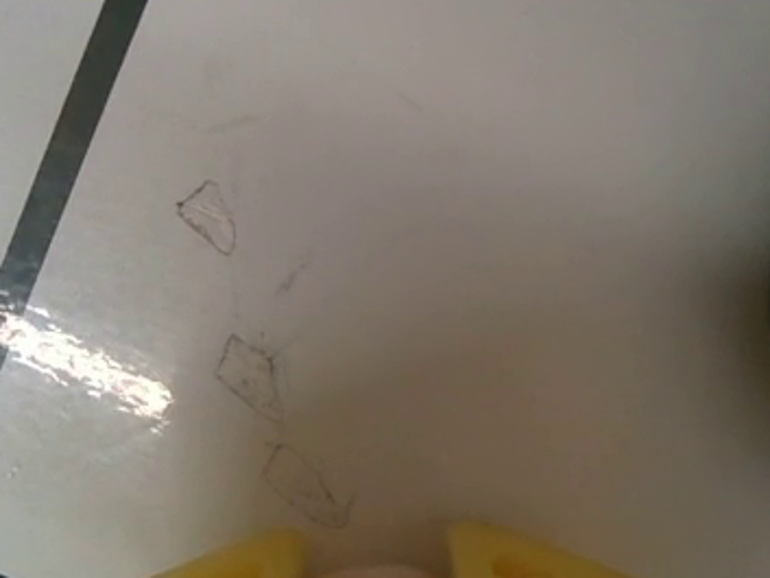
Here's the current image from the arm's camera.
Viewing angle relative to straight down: 13°
